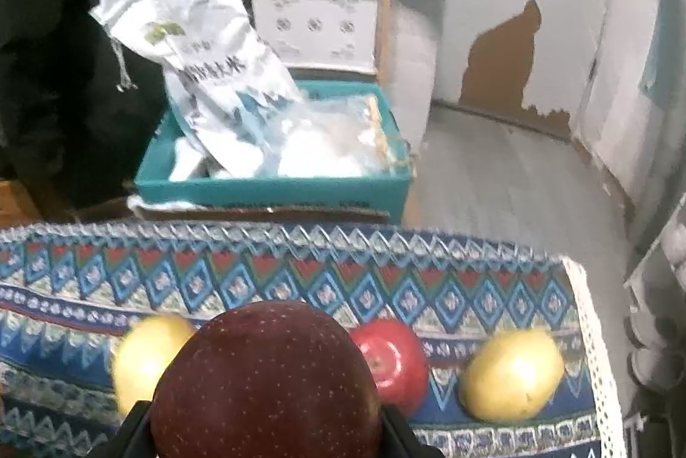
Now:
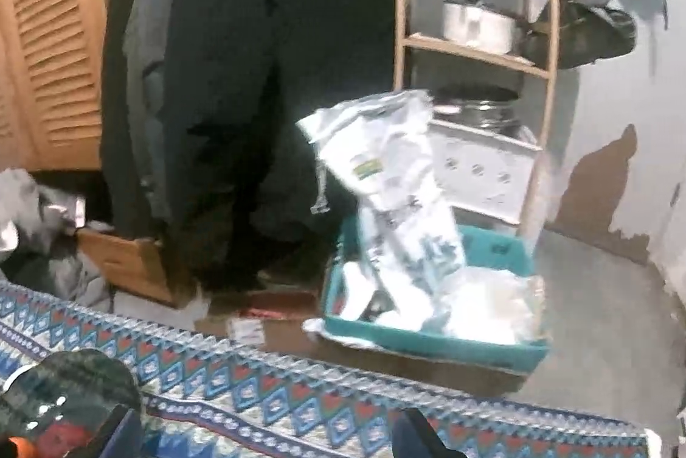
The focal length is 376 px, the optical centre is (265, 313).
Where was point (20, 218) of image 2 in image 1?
out of view
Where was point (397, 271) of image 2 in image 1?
[219, 130]
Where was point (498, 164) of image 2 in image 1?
[337, 14]
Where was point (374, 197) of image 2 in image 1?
[171, 57]
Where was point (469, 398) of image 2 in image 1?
[279, 225]
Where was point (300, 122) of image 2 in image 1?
[92, 11]
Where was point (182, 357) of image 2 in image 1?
out of view
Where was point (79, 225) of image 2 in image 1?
out of view
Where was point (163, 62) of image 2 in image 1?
out of view
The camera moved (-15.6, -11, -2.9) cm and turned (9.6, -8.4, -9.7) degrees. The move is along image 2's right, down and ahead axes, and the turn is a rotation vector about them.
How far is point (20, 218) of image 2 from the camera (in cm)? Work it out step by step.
Same point in image 1: out of view, so can't triangulate
Estimated depth ≈ 76.0 cm
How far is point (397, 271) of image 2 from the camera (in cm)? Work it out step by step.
Same point in image 1: (219, 130)
Lens distortion: too large to triangulate
Estimated depth ≈ 54.6 cm
